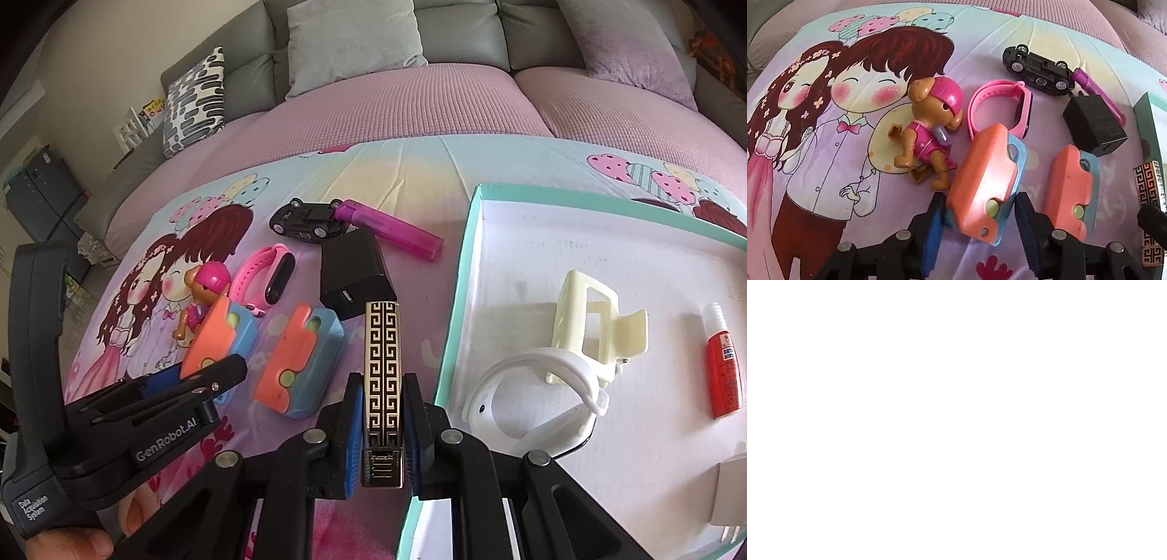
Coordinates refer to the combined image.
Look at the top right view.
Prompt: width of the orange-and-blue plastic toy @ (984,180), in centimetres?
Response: Roughly 3.8 centimetres.

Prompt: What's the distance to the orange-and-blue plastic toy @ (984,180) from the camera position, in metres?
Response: 0.108 metres or so.

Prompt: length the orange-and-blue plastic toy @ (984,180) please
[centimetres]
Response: Approximately 6.8 centimetres.

